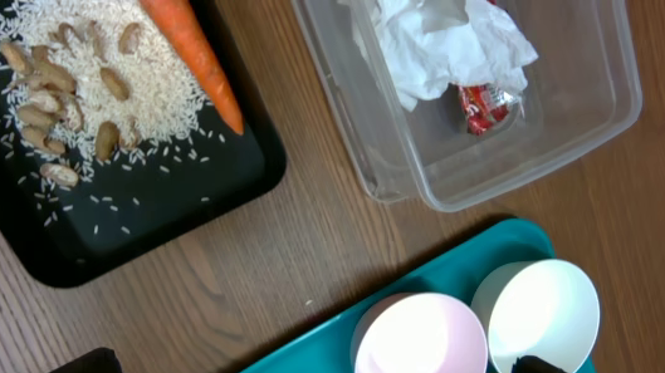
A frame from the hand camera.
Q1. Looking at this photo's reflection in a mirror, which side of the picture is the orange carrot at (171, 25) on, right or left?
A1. right

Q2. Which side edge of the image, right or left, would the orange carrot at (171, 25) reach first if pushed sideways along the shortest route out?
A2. left

